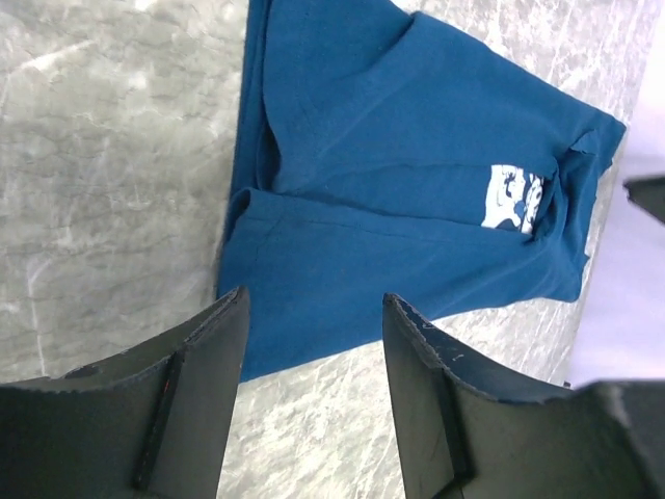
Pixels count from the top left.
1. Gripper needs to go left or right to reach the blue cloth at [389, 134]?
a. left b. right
b
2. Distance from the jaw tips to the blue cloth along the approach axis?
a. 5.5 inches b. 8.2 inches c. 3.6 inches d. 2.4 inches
a
